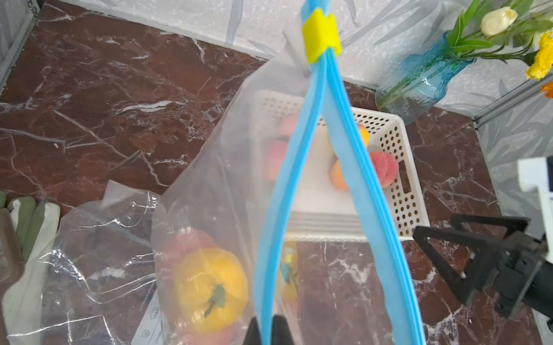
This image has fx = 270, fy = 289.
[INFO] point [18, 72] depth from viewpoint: 445 mm.
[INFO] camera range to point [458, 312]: 568 mm.
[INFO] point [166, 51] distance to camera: 561 mm.
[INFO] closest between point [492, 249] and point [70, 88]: Point [492, 249].
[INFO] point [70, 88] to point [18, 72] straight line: 80 mm.
